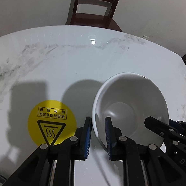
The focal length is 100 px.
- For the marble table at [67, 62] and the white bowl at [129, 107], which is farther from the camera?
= marble table
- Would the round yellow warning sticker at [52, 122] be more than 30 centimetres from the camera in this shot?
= no
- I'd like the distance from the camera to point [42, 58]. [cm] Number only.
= 21.7
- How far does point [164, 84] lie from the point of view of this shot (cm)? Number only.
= 26.7
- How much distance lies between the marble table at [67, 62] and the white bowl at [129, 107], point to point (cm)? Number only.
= 17.2
